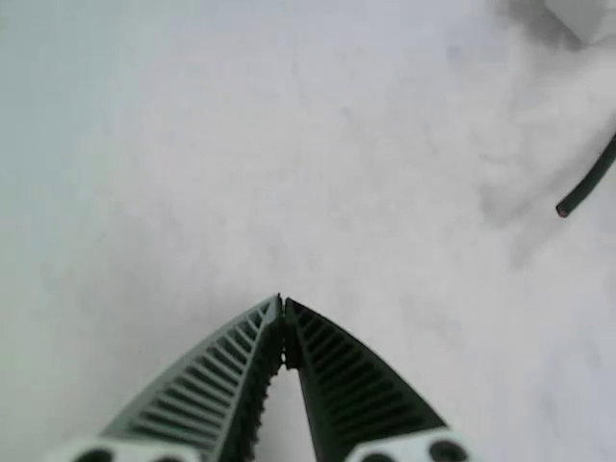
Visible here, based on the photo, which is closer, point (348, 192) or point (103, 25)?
point (348, 192)

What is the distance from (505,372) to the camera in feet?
0.428

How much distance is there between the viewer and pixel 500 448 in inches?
4.95

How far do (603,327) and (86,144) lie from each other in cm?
20.4

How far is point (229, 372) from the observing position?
0.094 metres

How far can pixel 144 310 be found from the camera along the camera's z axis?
163mm

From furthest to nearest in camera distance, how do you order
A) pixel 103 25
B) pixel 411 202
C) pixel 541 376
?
pixel 103 25 → pixel 411 202 → pixel 541 376

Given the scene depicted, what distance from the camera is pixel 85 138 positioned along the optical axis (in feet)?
0.636

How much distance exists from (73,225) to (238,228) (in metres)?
0.073

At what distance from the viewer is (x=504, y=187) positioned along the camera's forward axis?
145 millimetres

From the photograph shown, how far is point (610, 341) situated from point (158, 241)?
15.4 cm

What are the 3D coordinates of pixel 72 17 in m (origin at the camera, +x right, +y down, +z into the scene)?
(-0.109, -0.101, 0.213)

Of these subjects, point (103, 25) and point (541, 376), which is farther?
point (103, 25)

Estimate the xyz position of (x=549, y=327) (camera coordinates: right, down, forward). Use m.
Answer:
(0.075, 0.031, 0.131)

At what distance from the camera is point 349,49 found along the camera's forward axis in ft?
0.568

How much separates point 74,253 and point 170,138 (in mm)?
61

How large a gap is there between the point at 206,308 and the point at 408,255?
0.241ft

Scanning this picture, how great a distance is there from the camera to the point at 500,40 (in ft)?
0.524

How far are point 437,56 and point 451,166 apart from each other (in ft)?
0.146

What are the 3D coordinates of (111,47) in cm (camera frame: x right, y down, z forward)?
(-8.6, -8.2, 20.4)

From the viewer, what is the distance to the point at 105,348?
0.162m

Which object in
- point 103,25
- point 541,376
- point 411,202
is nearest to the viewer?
point 541,376
